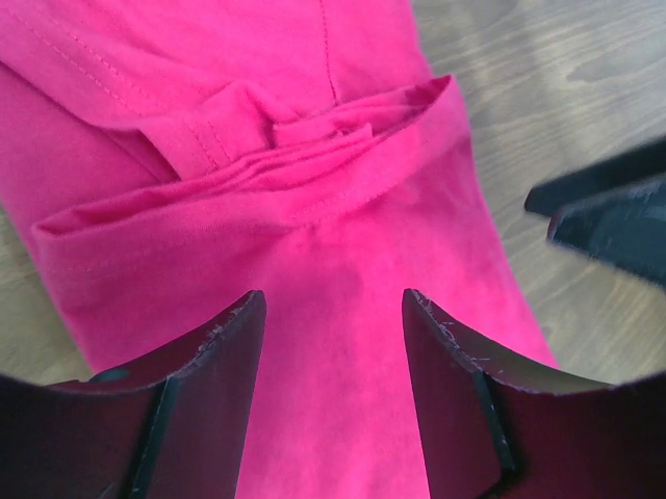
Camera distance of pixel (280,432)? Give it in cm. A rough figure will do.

Approximately 16 centimeters.

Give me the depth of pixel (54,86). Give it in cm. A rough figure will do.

Approximately 14 centimeters.

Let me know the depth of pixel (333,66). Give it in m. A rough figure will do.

Approximately 0.19 meters.

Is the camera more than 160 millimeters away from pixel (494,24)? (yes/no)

Yes.

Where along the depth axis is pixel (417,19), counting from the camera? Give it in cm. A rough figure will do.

Approximately 24 centimeters.

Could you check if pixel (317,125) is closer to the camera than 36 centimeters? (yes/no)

Yes.

